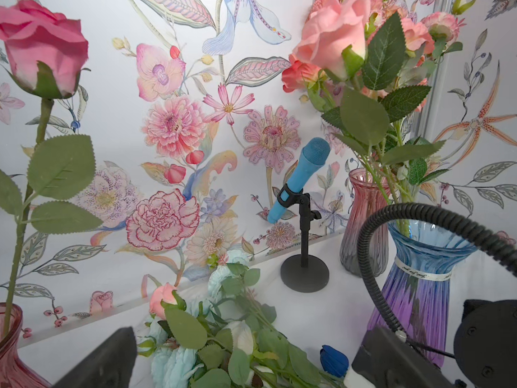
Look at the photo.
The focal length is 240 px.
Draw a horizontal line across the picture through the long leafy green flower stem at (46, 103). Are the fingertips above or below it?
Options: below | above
below
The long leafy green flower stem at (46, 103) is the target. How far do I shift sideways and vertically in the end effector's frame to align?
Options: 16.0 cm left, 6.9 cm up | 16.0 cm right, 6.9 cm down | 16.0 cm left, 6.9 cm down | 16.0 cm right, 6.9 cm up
16.0 cm left, 6.9 cm up
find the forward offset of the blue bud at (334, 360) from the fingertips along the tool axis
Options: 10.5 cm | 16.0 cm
16.0 cm
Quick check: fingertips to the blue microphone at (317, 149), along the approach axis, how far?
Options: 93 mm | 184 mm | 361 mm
361 mm
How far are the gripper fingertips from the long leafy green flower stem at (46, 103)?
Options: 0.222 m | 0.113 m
0.222 m
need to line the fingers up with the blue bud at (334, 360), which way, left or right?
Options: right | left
right
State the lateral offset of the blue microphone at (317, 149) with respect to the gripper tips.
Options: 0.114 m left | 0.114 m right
0.114 m right
